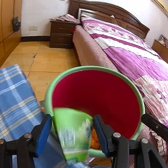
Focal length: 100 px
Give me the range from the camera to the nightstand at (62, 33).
Approx. 1.50 m.
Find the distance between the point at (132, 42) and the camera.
Approx. 1.37 m.
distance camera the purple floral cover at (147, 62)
Approx. 0.87 m.
